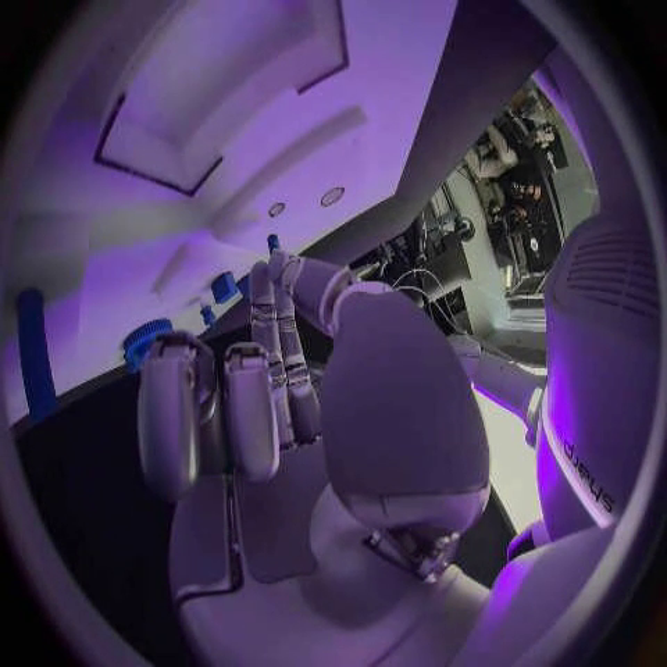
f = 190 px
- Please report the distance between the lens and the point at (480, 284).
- Somewhere near 89.8in.
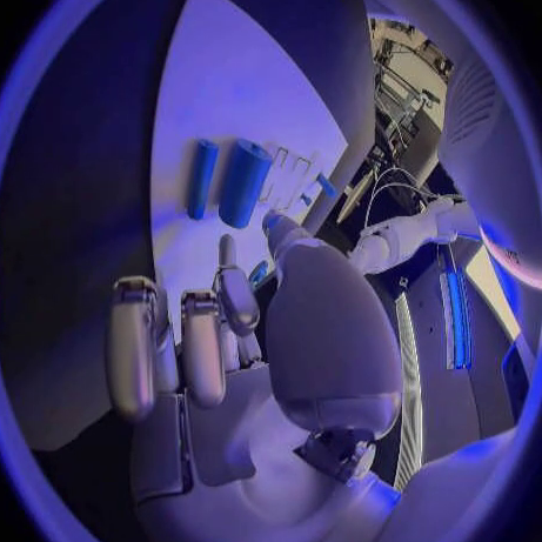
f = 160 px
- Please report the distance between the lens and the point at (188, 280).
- Somewhere near 7.3in.
